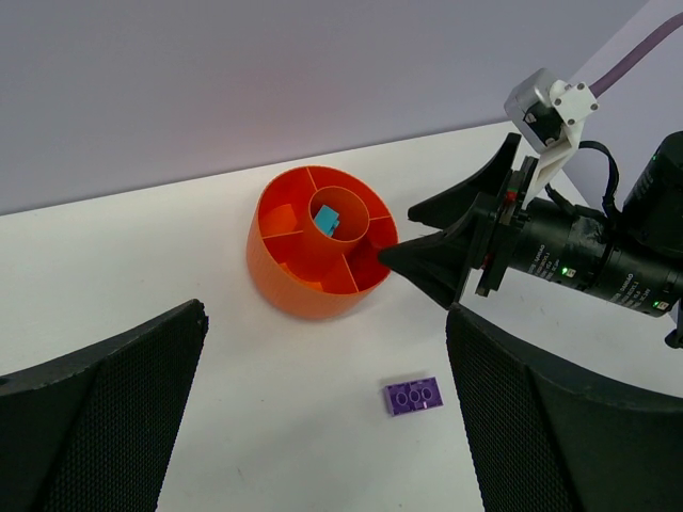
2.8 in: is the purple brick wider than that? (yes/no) No
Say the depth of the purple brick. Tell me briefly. 18 in or so.
